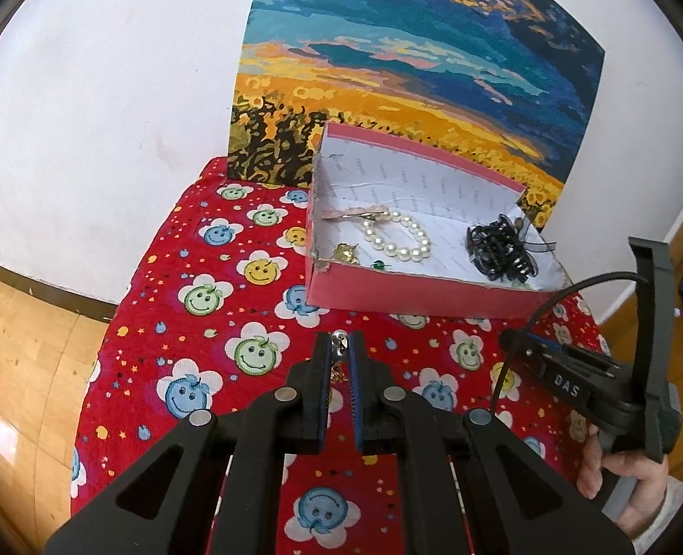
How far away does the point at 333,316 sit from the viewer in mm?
205

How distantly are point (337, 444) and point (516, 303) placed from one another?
0.196m

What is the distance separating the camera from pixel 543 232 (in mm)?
453

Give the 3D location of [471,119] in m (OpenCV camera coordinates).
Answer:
(0.161, -0.193, 0.273)

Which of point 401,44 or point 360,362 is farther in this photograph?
point 401,44

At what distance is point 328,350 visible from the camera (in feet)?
0.356

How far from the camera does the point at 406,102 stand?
0.859 ft

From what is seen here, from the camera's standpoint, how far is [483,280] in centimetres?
27.4

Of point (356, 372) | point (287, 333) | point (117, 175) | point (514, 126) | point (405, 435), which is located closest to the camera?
point (405, 435)

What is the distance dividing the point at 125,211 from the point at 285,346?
0.439 meters

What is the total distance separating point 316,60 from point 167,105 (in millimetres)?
221

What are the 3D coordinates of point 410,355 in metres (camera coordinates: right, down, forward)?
(0.052, 0.058, 0.196)

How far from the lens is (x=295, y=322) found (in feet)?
0.635

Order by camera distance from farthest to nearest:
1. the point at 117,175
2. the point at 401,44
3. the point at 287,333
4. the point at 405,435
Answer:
the point at 117,175, the point at 401,44, the point at 287,333, the point at 405,435

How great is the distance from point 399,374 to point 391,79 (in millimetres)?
292

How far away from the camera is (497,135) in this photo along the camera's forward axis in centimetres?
28.6

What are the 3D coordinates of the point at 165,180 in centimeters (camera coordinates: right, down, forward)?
(-27.8, -15.1, 35.3)

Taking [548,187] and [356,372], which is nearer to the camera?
[356,372]

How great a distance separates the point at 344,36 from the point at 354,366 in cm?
30.6

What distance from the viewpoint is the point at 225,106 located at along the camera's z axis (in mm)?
290

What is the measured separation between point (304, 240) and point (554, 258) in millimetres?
299

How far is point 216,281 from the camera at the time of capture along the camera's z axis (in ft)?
0.654
